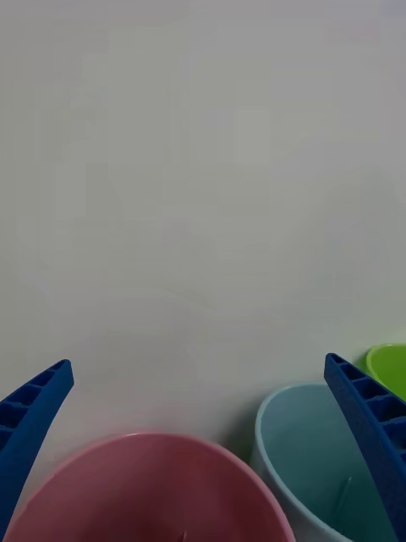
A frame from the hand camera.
Prompt: How far back from the lens is pixel 107,16?
A. 7.0 in B. 2.8 in C. 4.5 in D. 11.0 in
Response: A

Prompt: How far back from the lens is pixel 375,176?
A. 24.6 in B. 50.0 in C. 12.1 in D. 101.6 in
Response: C

Prompt: How far back from the lens is pixel 108,400?
A. 10.0 in B. 5.6 in
Response: A

